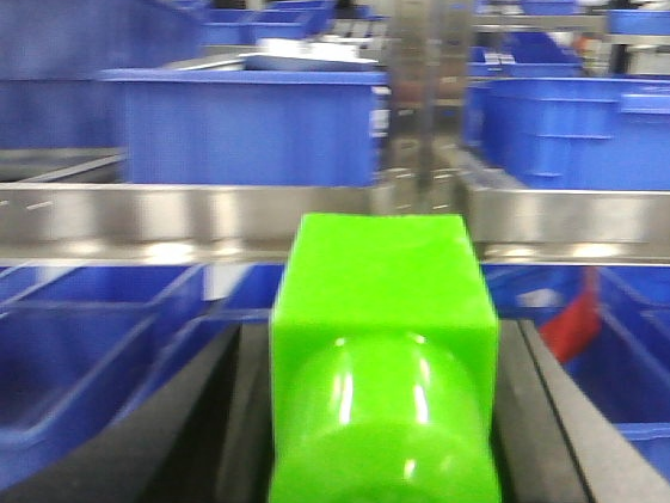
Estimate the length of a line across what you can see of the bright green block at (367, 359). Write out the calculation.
True span ≈ 3.2 cm
Endpoints: (271, 359), (496, 359)
Span in the image = 496 − 271 = 225 px
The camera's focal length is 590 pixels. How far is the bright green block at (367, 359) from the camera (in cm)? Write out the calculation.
Depth = focal length × true span ÷ span in the image = 590 × 3.2 ÷ 225 = 8.4 cm
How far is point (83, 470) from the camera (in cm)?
6.8
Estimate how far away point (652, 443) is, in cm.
93.2
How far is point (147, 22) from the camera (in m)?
1.010
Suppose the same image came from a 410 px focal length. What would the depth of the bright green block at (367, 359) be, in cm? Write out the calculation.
Depth = focal length × true span ÷ span in the image = 410 × 3.2 ÷ 225 = 5.8 cm
